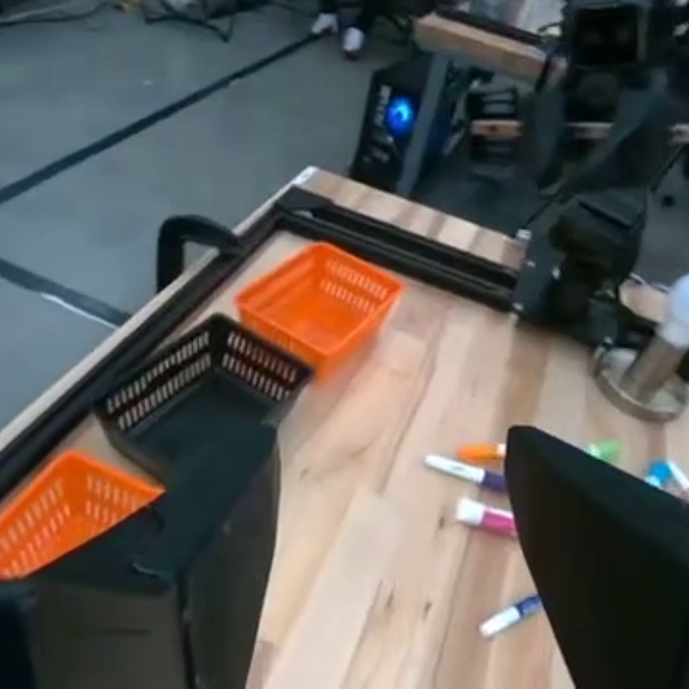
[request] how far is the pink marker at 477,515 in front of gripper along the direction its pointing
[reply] 33.4 cm
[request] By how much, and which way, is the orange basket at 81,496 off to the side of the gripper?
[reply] 19.5 cm to the left
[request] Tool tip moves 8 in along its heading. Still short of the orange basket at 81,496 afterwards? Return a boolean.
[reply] true
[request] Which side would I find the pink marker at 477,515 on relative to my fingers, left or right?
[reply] right
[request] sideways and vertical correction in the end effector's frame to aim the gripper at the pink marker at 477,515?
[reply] 9.9 cm to the right / 24.5 cm down
